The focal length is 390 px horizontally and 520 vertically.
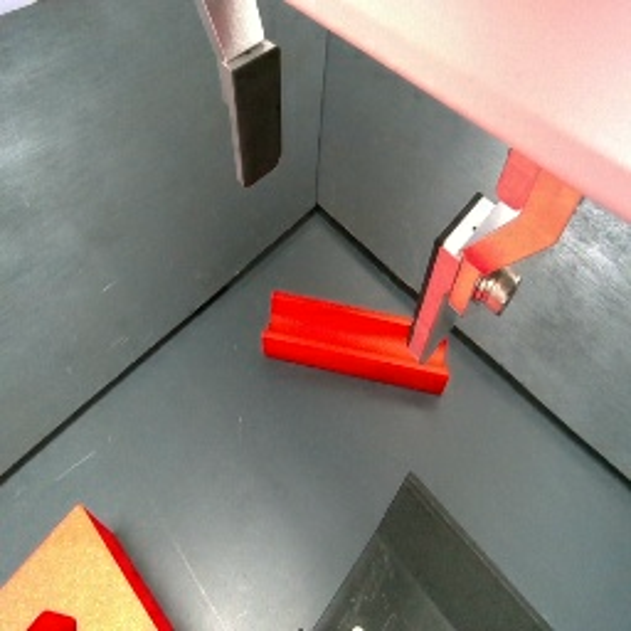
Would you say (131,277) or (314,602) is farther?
(131,277)

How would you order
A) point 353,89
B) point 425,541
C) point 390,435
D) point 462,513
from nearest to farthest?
point 425,541
point 462,513
point 390,435
point 353,89

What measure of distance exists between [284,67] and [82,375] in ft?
0.917

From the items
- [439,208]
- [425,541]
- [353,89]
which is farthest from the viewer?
[353,89]

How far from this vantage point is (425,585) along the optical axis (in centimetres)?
24.4

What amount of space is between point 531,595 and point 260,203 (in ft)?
1.037

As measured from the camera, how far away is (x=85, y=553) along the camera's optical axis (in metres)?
0.213

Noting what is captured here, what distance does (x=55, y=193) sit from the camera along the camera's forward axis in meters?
0.286

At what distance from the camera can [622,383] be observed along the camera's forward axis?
0.910 feet

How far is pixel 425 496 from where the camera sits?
0.796 ft

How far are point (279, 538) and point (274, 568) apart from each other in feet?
0.047

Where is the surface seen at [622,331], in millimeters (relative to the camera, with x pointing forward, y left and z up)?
(278, -229, -7)

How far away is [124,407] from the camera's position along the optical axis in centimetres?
30.9

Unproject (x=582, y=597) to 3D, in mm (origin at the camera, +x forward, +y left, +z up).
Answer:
(249, -179, -136)

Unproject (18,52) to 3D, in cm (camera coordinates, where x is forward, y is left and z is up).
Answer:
(27.2, 20.5, 14.1)

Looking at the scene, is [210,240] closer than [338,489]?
No

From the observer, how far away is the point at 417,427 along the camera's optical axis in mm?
303

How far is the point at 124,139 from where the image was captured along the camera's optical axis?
30.8 centimetres

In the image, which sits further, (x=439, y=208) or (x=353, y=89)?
(x=353, y=89)

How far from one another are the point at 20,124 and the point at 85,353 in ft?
0.431

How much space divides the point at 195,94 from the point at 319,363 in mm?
206

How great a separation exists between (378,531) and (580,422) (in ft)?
0.553

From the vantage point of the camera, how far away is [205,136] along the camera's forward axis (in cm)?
34.2
